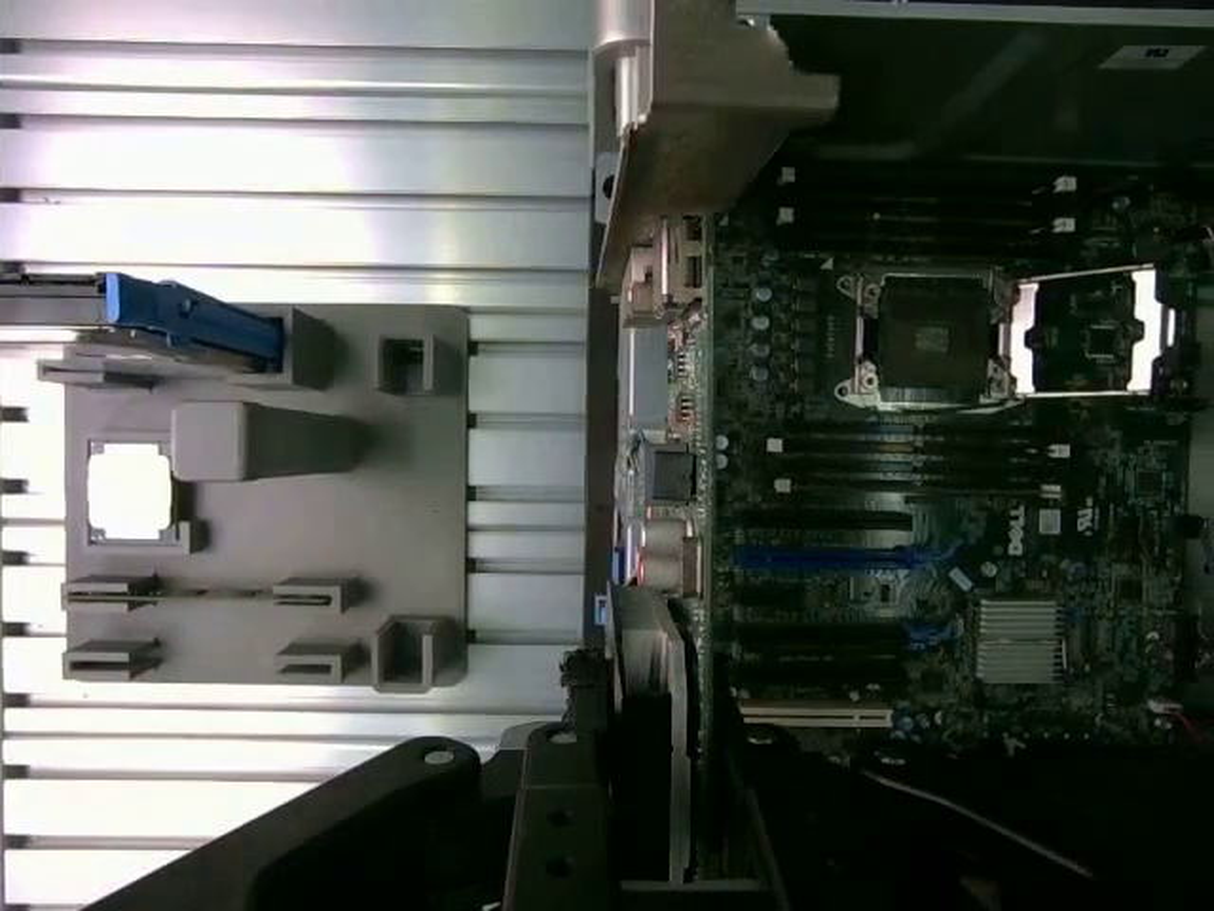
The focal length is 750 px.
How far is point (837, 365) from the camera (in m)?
0.39
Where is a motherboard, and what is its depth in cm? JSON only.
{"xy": [917, 464], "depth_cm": 39.2}
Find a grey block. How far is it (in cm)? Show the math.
Position in the image: (224, 441)
Endpoints: (264, 407), (264, 477)
Apparent size = 477 - 407 = 70 px
Real size ≈ 2.6 cm
Depth = focal length · real size / apparent size = 750 · 2.6 / 70 = 27.9 cm
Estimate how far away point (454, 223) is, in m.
0.41
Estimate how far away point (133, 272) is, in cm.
40.9
